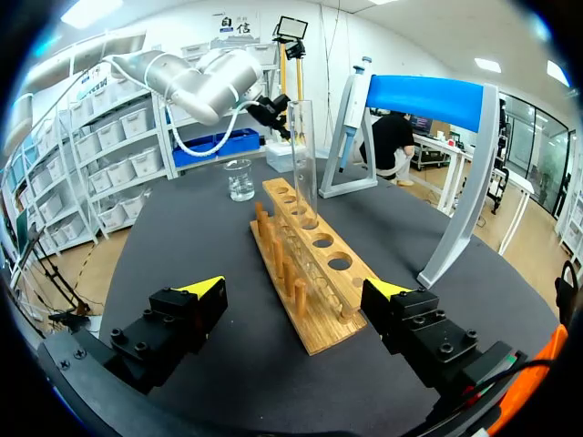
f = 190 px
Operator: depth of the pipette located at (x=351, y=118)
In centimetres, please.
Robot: Roughly 29.5 centimetres.
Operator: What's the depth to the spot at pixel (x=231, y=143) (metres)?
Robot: Maybe 1.621 metres.
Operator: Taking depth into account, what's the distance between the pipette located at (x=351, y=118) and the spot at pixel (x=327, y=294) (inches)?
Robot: roughly 10.9 inches
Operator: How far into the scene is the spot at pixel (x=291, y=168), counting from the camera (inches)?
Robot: Somewhere near 22.8 inches.
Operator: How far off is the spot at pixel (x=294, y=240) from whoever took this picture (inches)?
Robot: Roughly 11.1 inches from the viewpoint.
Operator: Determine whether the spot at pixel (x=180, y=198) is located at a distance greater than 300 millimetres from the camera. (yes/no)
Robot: yes
